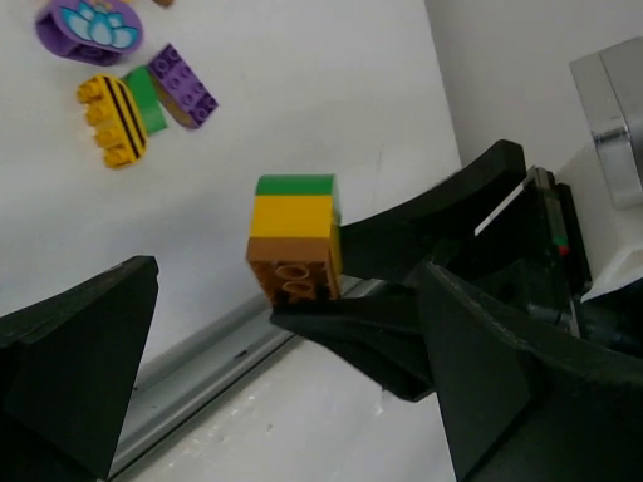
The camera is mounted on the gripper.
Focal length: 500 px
1. To bring the green curved brick @ [137, 79] into line with the stationary gripper, toward which side of the picture should it be moved?
Right
2. From where the camera sits, is the yellow lego @ [112, 111] closer or farther than the yellow brick @ [280, 216]?
Farther
3. Looking at the picture, would you say the yellow brick @ [280, 216] is left or right of the purple lego @ [84, 25]?
Right
